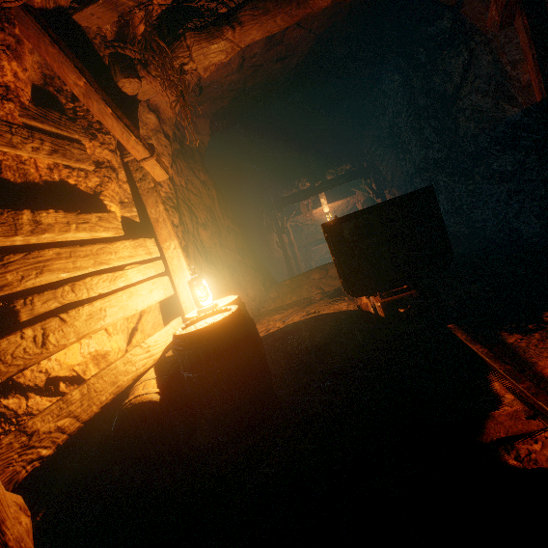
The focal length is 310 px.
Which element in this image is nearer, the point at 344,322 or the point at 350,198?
the point at 344,322

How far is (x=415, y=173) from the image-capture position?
8.34 meters

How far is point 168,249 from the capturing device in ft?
12.2

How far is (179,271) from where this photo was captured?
147 inches

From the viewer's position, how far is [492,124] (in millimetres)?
4863

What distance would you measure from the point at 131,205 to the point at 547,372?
4.29 m

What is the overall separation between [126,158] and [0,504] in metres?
3.23

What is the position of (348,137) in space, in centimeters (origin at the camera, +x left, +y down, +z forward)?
(-259, -472, 1050)

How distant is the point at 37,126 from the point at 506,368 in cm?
411

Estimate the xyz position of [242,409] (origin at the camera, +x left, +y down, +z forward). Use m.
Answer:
(0.25, 1.08, 2.50)

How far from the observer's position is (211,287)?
608cm

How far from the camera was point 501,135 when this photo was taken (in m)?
4.82

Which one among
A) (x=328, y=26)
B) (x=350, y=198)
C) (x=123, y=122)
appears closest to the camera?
(x=123, y=122)

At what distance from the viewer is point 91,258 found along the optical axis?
275 cm

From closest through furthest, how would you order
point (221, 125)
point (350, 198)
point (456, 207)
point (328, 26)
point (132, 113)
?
point (132, 113), point (328, 26), point (456, 207), point (221, 125), point (350, 198)

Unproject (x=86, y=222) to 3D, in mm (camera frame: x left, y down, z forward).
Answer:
(1684, -466, 2805)

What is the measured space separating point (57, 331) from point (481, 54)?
620 centimetres

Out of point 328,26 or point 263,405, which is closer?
point 263,405

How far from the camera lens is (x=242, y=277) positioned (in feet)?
23.4

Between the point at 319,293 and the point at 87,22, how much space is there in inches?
209

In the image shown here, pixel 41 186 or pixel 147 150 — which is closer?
pixel 41 186

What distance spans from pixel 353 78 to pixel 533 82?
6.11m

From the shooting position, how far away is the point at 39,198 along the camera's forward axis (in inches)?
103
